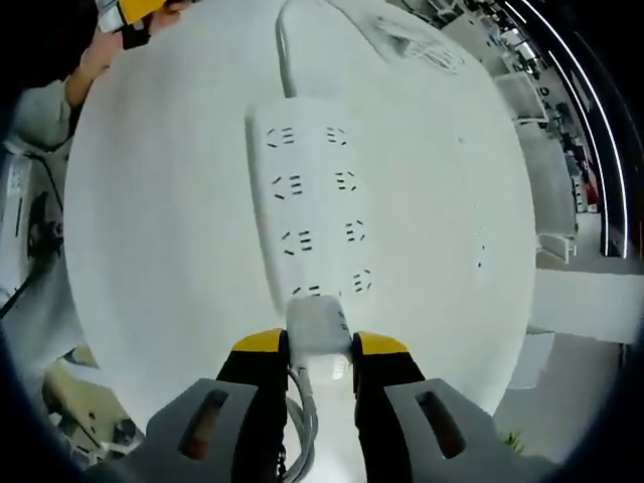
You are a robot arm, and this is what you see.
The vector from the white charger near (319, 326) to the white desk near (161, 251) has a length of 5.9 inches.
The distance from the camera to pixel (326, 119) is 7.0 inches.
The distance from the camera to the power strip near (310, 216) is 6.7 inches.
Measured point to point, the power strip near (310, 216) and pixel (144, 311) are 7.2 inches apart.
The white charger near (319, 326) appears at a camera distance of 4.5 inches.
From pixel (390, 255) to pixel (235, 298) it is 6.6 inches.
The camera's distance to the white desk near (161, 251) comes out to 5.9 inches.
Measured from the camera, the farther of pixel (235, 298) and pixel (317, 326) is pixel (235, 298).
